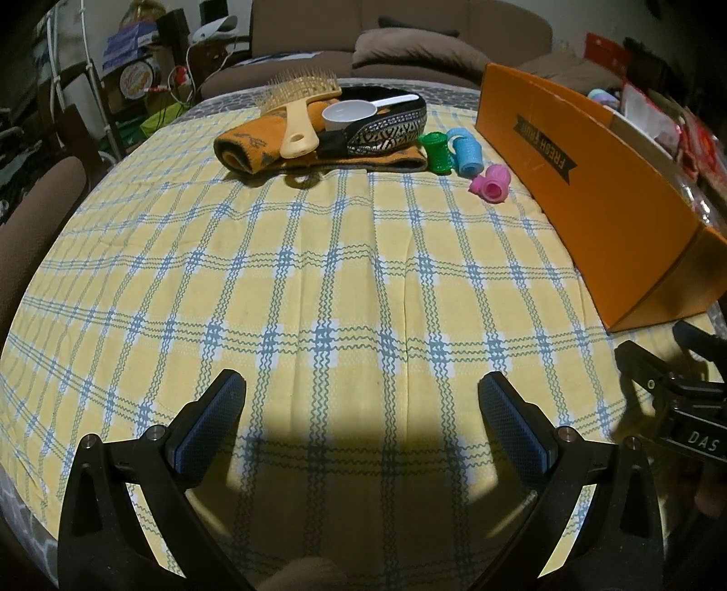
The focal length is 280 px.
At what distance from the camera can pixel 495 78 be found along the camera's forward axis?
0.21 metres

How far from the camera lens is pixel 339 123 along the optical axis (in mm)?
188

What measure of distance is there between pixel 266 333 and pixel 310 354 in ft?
0.08

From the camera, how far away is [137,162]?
0.26 m

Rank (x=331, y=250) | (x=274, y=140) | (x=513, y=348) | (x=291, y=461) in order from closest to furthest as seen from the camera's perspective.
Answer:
1. (x=291, y=461)
2. (x=513, y=348)
3. (x=331, y=250)
4. (x=274, y=140)

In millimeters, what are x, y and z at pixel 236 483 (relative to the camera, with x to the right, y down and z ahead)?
(-47, 71, 80)

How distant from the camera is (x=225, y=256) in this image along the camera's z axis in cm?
14.7

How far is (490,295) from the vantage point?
0.448ft

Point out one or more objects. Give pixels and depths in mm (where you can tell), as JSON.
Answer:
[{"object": "yellow-and-blue checked tablecloth", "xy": [317, 282], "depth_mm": 136}, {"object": "pale yellow plastic hairbrush", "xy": [298, 113], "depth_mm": 193}, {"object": "white plastic measuring scoop", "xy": [350, 116], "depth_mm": 192}, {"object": "zebra-patterned band", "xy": [386, 129]}]

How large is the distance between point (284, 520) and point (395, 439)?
0.171 ft

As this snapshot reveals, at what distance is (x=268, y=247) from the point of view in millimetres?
151

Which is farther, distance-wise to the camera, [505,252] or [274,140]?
[274,140]

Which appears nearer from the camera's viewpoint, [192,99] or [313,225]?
[313,225]

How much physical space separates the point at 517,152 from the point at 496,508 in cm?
26.7

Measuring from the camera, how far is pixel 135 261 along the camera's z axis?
14.9cm

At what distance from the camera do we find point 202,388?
0.339 ft

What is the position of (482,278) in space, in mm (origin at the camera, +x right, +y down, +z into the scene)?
(66, -8, 143)

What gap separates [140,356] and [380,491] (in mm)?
130
